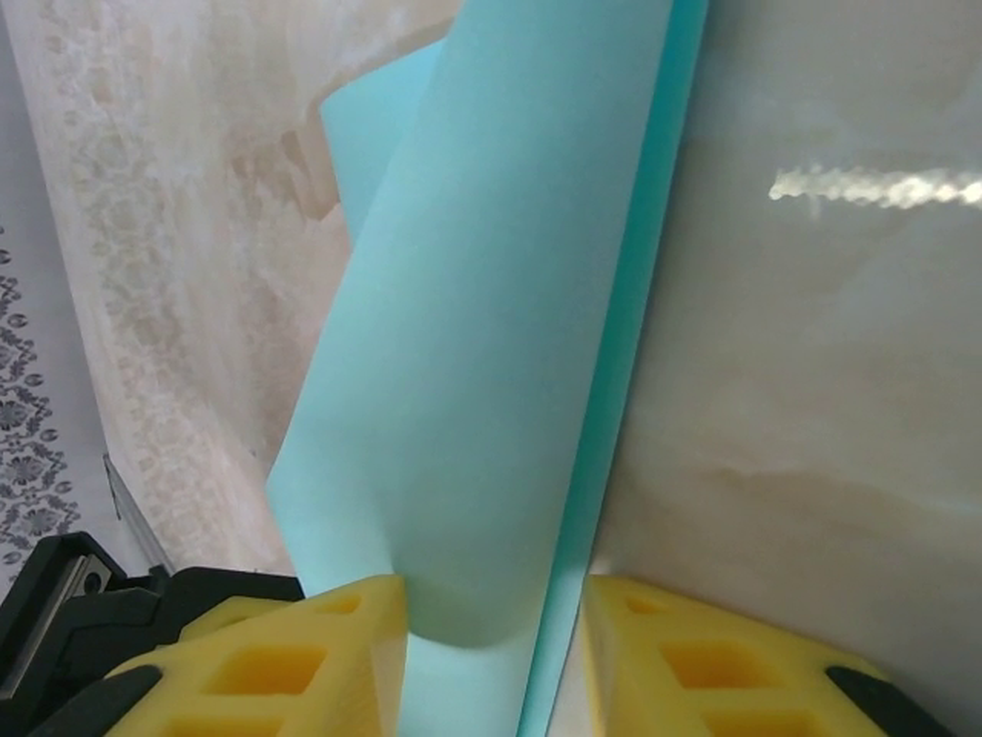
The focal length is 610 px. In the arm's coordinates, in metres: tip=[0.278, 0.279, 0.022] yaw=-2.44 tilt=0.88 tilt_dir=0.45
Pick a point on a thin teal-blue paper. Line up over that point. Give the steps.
Thin teal-blue paper: pixel (424, 467)
Where the gripper would land: (496, 603)
Gap right in the image: about -0.006 m
Gap up in the image: about 0.024 m
Image right, in the arm's axes = (cos(yaw), sin(yaw)) = (cos(-2.44), sin(-2.44)) = (-0.764, -0.645)
Image up, in the arm's axes = (-sin(yaw), cos(yaw)) = (0.645, -0.764)
Move = gap right * image right + gap up * image up = -0.006 * (-0.764, -0.645) + 0.024 * (0.645, -0.764) = (0.020, -0.014) m
Target = tip + move = (0.278, 0.279) + (0.020, -0.014) = (0.298, 0.265) m
Length of the move = sqrt(0.020^2 + (-0.014)^2) = 0.024 m
Lined up before the move (within 0.02 m)? 0.024 >= 0.02, so no
